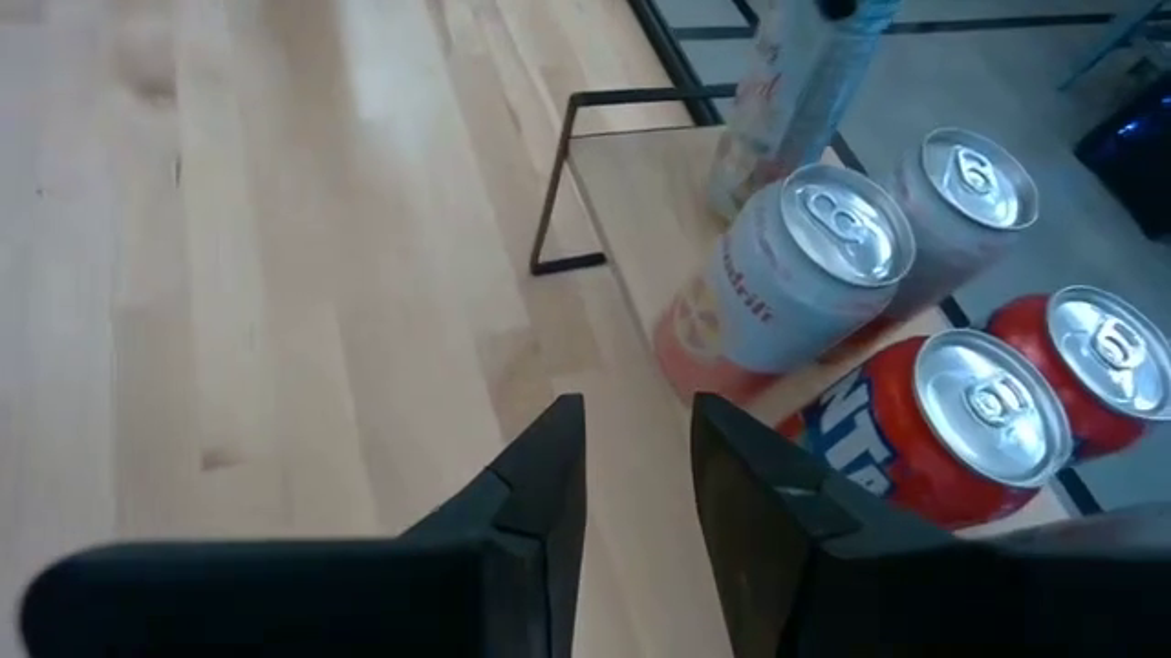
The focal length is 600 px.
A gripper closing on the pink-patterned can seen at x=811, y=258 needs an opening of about 2.4 in.
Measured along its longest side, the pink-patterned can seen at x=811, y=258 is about 5.0 in.
